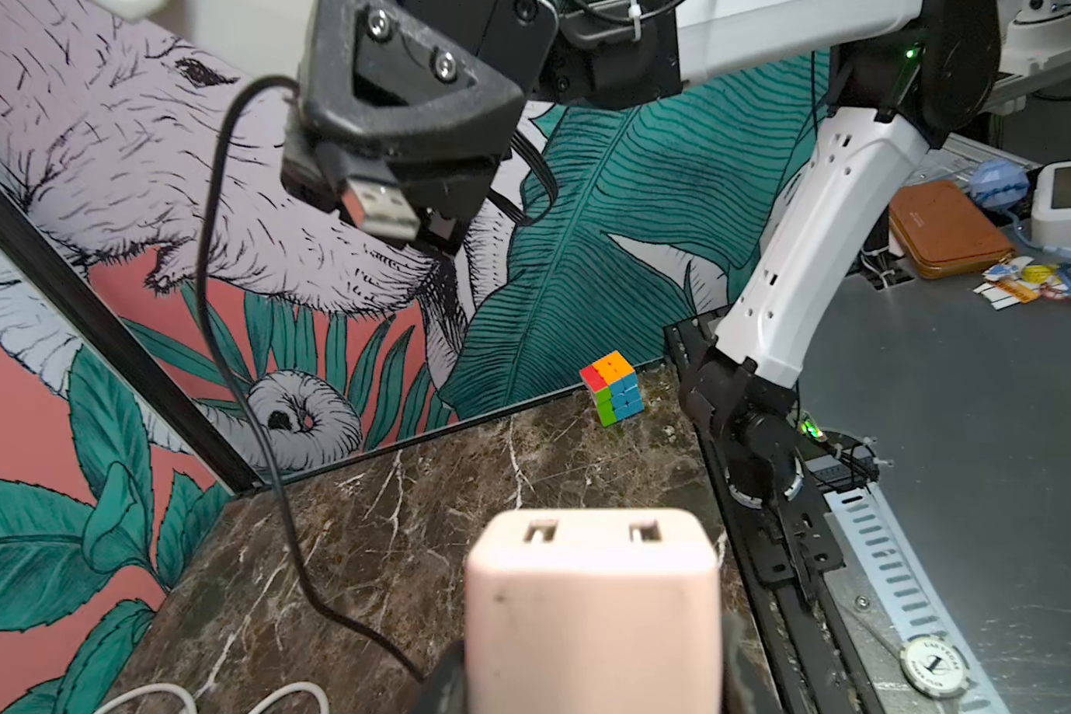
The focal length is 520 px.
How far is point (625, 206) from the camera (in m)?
0.675
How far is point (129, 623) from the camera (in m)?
0.666
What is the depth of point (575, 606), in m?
0.077
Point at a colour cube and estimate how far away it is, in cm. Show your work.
Location: (609, 377)
Endpoints: (601, 359), (627, 416)
Apparent size = sqrt((627 - 601)^2 + (416 - 359)^2) = 63 px
True size ≈ 7.4 cm
Distance from the camera = focal length * true size / apparent size = 520 * 7.4 / 63 = 61.1 cm
